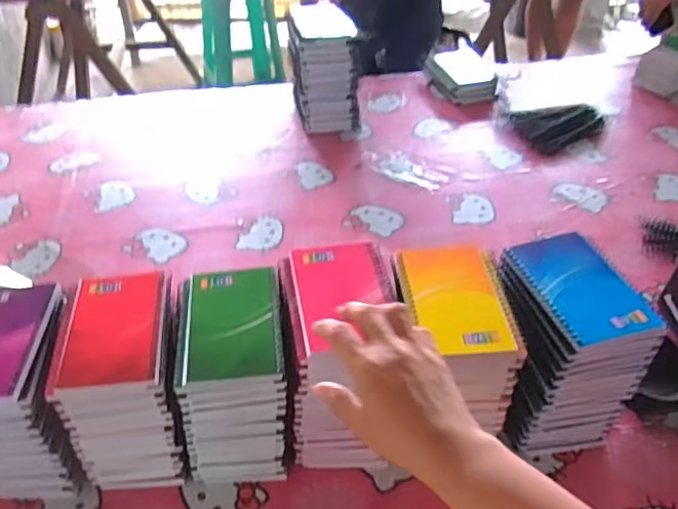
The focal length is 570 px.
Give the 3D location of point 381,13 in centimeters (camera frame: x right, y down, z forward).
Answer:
(12.0, -71.9, 183.1)

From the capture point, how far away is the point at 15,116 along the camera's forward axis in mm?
1112

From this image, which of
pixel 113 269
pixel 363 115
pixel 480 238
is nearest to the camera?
pixel 113 269

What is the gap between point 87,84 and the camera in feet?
7.338

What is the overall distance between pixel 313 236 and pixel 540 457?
422 mm

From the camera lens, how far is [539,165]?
3.218 ft

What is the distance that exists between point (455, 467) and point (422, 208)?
0.583 meters

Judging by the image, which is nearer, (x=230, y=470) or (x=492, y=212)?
(x=230, y=470)

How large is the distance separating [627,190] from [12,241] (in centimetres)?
92.7

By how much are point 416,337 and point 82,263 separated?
21.77 inches

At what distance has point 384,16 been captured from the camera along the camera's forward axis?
1.837m

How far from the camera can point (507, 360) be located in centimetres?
47.9

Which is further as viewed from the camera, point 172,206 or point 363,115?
point 363,115

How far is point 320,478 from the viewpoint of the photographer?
0.545 m

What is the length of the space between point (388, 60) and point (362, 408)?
1707 millimetres

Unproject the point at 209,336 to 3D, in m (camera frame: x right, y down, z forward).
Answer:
(-0.113, 0.072, 0.485)

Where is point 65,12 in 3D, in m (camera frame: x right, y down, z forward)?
(-1.002, -0.867, 2.129)

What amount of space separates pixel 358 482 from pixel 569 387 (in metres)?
0.215

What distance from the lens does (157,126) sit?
1.086m

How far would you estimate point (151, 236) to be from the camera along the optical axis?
2.711ft

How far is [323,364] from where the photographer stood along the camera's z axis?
0.462m

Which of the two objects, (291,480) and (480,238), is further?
(480,238)

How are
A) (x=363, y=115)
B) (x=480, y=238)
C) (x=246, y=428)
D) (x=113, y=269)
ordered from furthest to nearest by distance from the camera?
(x=363, y=115)
(x=480, y=238)
(x=113, y=269)
(x=246, y=428)
